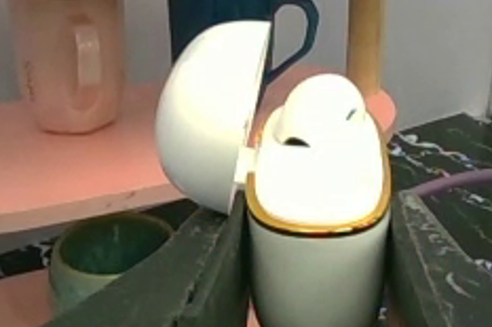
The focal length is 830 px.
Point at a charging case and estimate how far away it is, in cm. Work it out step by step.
Pixel: (311, 176)
Edges: (200, 33), (375, 315)
Span in the image = sqrt((375 - 200)^2 + (315 - 33)^2) = 332 px
Real span: about 5.2 cm
Distance from the camera = focal length * real span / span in the image = 830 * 5.2 / 332 = 13.0 cm
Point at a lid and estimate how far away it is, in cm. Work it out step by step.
Pixel: (207, 102)
Edges: (161, 95), (253, 118)
Span in the image = sqrt((253 - 161)^2 + (118 - 95)^2) = 95 px
Real span: about 1.4 cm
Distance from the camera = focal length * real span / span in the image = 830 * 1.4 / 95 = 12.2 cm
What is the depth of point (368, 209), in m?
0.122
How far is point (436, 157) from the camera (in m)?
1.030
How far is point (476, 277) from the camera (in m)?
0.099
